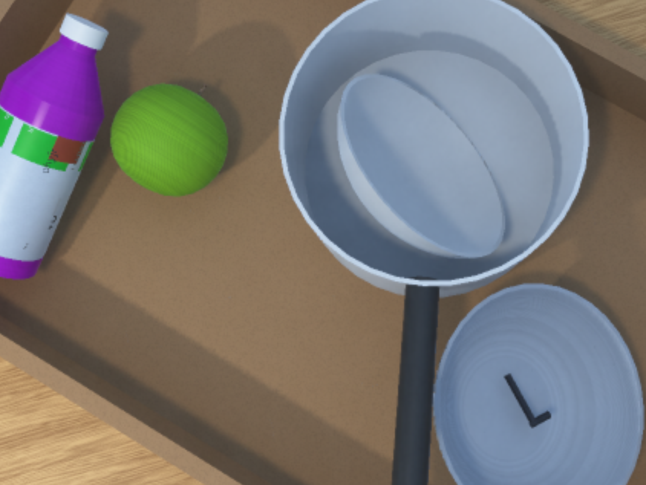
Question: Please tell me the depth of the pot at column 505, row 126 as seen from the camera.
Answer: approximately 75.3 centimetres

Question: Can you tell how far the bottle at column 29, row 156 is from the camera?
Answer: approximately 68.7 centimetres

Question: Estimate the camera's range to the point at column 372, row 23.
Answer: approximately 69.4 centimetres

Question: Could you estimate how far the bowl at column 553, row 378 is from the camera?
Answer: approximately 72.2 centimetres

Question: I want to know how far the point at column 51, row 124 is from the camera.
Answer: approximately 68.3 centimetres

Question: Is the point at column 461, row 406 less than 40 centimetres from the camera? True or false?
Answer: false

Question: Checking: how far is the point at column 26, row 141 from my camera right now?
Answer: approximately 68.4 centimetres

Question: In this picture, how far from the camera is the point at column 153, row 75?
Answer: approximately 78.4 centimetres

